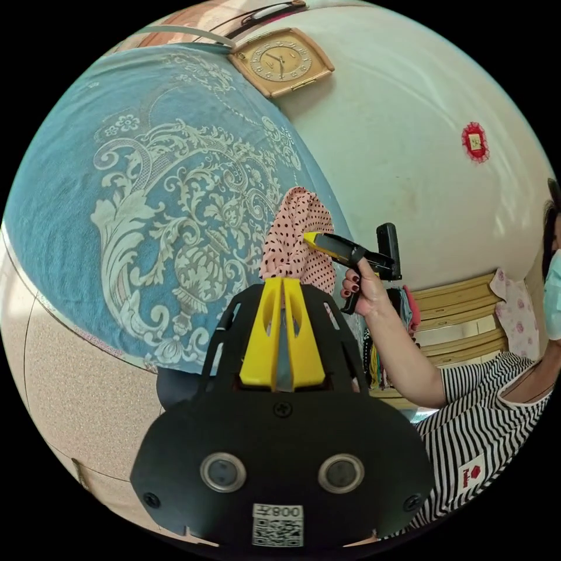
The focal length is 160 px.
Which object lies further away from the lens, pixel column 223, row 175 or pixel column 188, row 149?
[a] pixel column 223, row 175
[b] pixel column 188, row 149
[a] pixel column 223, row 175

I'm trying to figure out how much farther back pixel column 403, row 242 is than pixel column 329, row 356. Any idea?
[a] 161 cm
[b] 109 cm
[b] 109 cm

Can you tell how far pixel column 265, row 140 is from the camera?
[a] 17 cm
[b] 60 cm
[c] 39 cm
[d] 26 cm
[c] 39 cm

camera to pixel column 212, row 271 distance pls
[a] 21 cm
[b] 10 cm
[a] 21 cm

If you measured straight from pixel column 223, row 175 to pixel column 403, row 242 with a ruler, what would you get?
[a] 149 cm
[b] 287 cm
[a] 149 cm

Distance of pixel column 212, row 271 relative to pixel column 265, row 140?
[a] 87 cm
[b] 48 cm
[b] 48 cm

